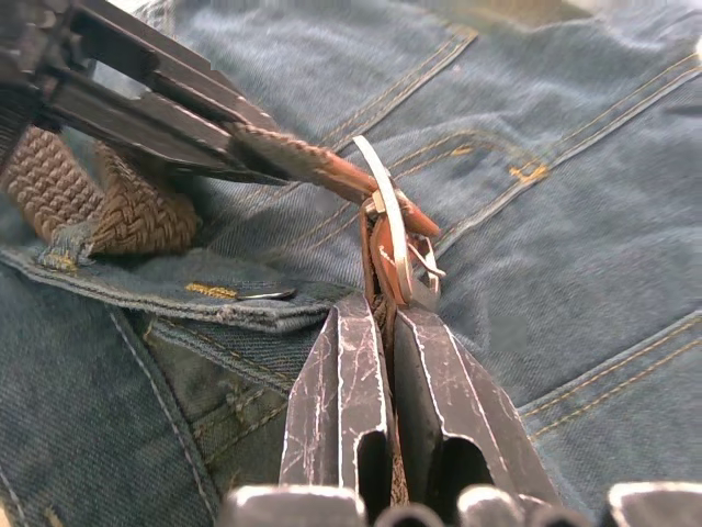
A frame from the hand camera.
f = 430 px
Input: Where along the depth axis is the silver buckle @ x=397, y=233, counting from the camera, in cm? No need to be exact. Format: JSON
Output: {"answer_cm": 10}
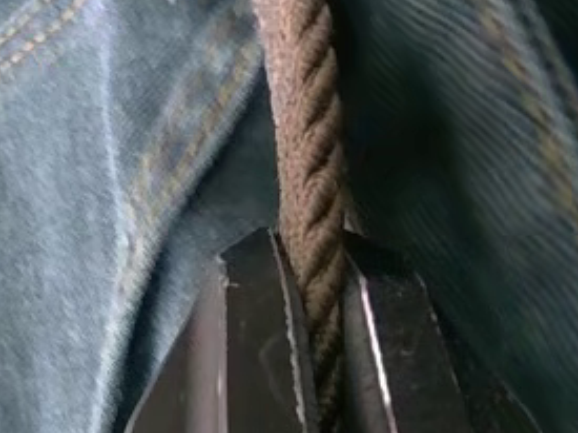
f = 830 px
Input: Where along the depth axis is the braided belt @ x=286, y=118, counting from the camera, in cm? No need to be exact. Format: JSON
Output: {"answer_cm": 8}
